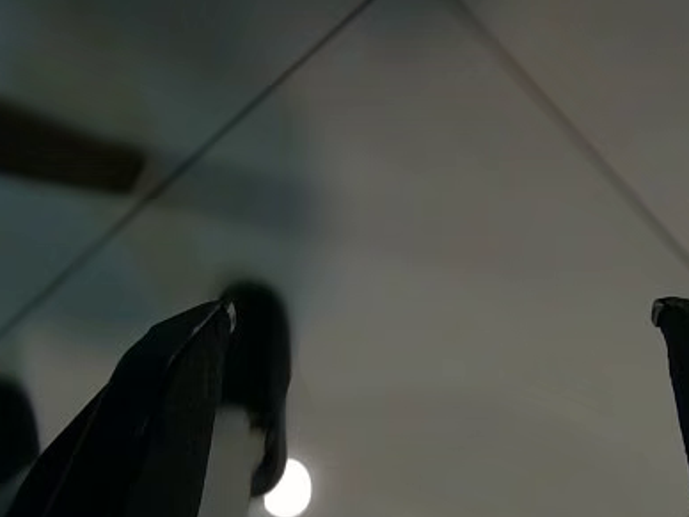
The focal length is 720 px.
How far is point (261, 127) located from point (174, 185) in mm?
93

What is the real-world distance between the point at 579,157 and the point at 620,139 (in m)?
0.039

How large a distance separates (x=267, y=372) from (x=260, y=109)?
0.763 feet

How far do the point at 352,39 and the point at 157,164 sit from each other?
20.5 centimetres

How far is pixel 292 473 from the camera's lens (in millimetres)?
649

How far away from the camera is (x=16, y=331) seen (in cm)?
64.6

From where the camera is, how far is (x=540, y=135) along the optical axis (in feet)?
2.086

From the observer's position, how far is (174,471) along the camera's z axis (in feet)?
0.288

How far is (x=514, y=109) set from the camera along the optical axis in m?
0.633

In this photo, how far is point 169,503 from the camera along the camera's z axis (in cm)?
8.6

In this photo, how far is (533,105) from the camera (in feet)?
2.081

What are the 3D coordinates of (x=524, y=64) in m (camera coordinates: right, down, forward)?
(0.161, -0.174, 0.626)

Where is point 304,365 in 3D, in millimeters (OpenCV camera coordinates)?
(-35, 94, 643)

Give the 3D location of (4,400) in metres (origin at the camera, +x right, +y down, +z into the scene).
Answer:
(-0.294, 0.123, 0.643)

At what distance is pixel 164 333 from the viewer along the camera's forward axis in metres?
0.099

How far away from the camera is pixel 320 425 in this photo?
2.123 ft

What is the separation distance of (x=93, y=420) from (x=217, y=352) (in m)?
0.031
